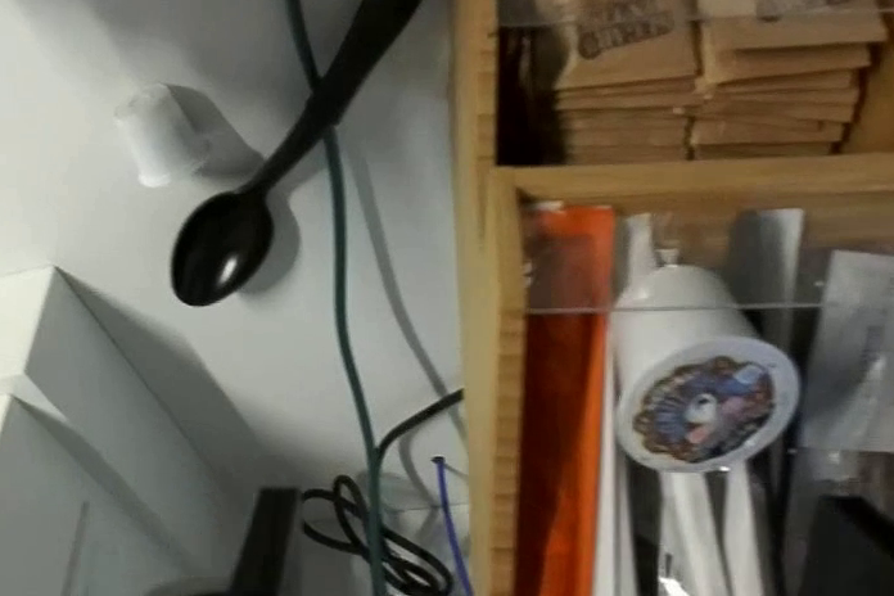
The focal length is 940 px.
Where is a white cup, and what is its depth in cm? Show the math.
Location: (705, 378)
Edge pixels: (705, 270), (705, 470)
Span in the image = 470 − 270 = 200 px
True span ≈ 5.9 cm
Depth = focal length × true span ÷ span in the image = 940 × 5.9 ÷ 200 = 27.7 cm
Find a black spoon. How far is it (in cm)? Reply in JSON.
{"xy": [226, 236], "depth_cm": 64.6}
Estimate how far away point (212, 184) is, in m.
0.639
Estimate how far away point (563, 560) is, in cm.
32.0
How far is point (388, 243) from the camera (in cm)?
68.3
